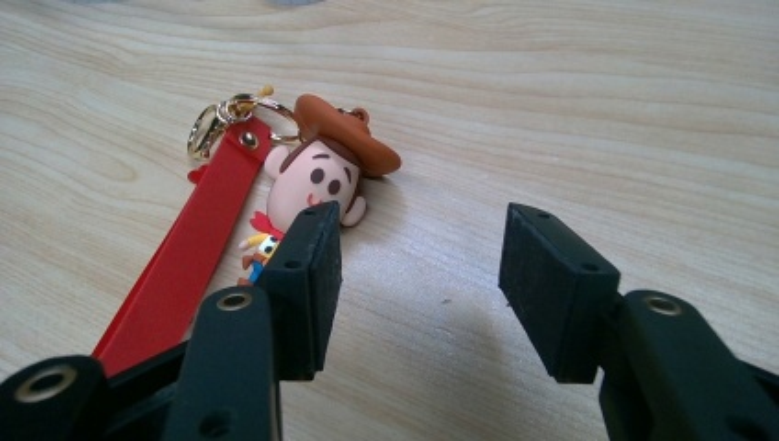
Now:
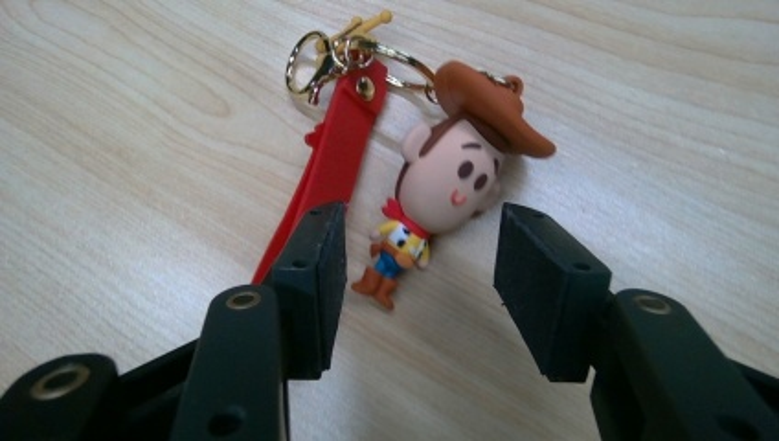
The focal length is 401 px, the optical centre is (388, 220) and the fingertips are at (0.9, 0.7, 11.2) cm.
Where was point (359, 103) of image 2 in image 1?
[243, 151]
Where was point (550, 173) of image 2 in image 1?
[416, 192]
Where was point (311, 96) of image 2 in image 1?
[203, 151]
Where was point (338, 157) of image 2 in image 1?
[222, 192]
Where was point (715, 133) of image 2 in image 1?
[548, 146]
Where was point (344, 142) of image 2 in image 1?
[228, 180]
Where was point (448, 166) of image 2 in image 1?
[302, 175]
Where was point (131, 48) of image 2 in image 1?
[57, 139]
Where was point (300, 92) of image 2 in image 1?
[196, 150]
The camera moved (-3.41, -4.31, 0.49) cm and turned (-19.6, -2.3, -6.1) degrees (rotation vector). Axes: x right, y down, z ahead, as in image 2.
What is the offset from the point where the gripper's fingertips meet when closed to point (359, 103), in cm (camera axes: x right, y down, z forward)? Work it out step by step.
Same point in image 1: (243, 151)
Lens distortion: small
With the camera's turn undone = (243, 151) rotated by (19.6, 2.3, 6.1) degrees = (260, -20)
Shift in y = -20 - 103 = -123 px
Pixels from centre = -20 - 220 = -240 px
Depth = (focal length × move down - pixels from centre × move ahead) / shift = (401 × (-4.31) - (-240) × 0.49) / (-123) = (-1728.31 - (-117.6)) / (-123) = -1610.71 / (-123) = 13.1 cm
Right of the camera = (x - centre x) × depth / focal length = (359 - 388) × 13.1 / 401 = -0.9 cm
Down from the camera = (y - centre y) × depth / focal length = (103 - 220) × 13.1 / 401 = -3.8 cm
Offset = (right, down, depth) - fingertips = (-0.9, -3.8, 13.1) - (0.9, 0.7, 11.2) = (-1.8, -4.5, 1.9) cm
Would closing now pinch that exact spot? no
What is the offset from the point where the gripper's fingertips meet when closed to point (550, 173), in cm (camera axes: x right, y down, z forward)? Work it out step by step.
Same point in image 1: (416, 192)
Lens distortion: small
With the camera's turn undone = (416, 192) rotated by (19.6, 2.3, 6.1) degrees = (446, 49)
Shift in y = 49 - 173 = -124 px
Pixels from centre = 49 - 220 = -171 px
Depth = (focal length × move down - pixels from centre × move ahead) / shift = (401 × (-4.31) - (-171) × 0.49) / (-124) = (-1728.31 - (-83.79)) / (-124) = -1644.52 / (-124) = 13.3 cm
Right of the camera = (x - centre x) × depth / focal length = (550 - 388) × 13.3 / 401 = 5.4 cm
Down from the camera = (y - centre y) × depth / focal length = (173 - 220) × 13.3 / 401 = -1.6 cm
Offset = (right, down, depth) - fingertips = (5.4, -1.6, 13.3) - (0.9, 0.7, 11.2) = (4.5, -2.3, 2.1) cm
Would closing now pinch that exact spot? no
